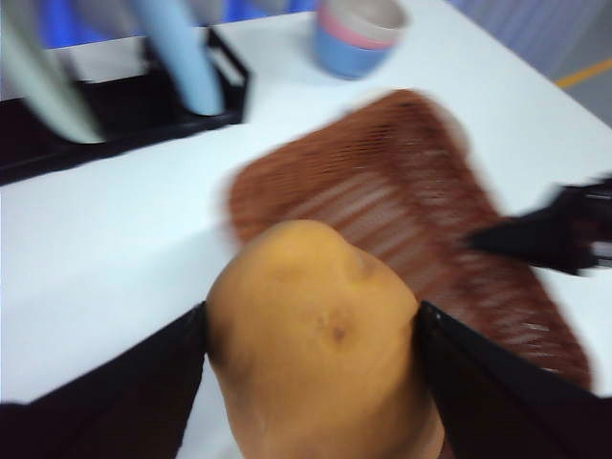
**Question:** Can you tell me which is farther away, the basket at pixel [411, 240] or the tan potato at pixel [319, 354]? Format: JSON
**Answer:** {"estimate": "basket"}

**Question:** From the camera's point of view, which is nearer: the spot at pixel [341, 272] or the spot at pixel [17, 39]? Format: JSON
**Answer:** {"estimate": "spot at pixel [341, 272]"}

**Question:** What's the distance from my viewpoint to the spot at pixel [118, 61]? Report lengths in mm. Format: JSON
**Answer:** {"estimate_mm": 624}

